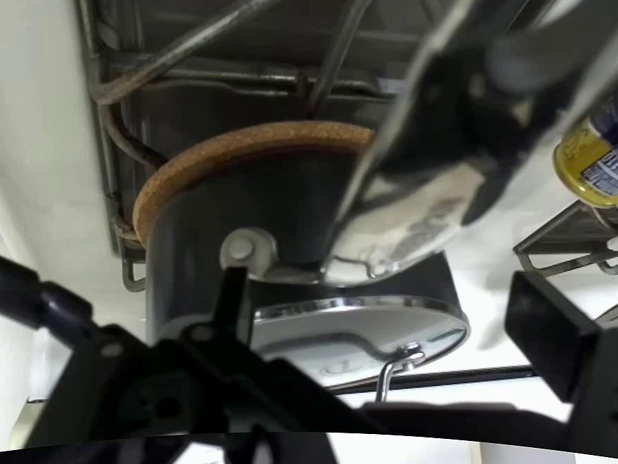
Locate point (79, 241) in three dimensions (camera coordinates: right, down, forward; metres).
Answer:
(-0.184, 0.008, 0.399)

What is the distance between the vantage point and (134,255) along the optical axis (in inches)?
16.66

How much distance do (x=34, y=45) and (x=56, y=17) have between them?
0.068ft

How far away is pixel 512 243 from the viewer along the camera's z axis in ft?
1.686

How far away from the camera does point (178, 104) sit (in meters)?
0.277

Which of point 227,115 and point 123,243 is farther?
point 123,243

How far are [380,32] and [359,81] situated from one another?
29 mm

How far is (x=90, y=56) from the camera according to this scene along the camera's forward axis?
0.238 m

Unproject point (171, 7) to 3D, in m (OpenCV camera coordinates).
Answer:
(-0.063, -0.104, 0.233)

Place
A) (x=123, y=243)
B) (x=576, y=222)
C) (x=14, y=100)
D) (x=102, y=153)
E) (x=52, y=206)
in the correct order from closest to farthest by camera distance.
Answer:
(x=14, y=100), (x=102, y=153), (x=52, y=206), (x=123, y=243), (x=576, y=222)

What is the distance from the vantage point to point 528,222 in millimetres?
475

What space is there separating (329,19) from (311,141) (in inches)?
2.28

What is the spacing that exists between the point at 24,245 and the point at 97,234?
61 millimetres

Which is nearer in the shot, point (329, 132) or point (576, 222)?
point (329, 132)

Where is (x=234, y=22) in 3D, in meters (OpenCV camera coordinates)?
(-0.028, -0.079, 0.192)

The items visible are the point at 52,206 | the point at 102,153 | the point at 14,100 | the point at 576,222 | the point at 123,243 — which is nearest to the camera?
the point at 14,100

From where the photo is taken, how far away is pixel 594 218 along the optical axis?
0.480 metres

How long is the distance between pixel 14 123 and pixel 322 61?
17.1 centimetres

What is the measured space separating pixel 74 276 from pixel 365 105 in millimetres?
313

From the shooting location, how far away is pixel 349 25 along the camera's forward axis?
0.207 metres

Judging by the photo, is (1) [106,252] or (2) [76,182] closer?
(2) [76,182]

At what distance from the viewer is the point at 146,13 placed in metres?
0.234

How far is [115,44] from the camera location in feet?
0.796
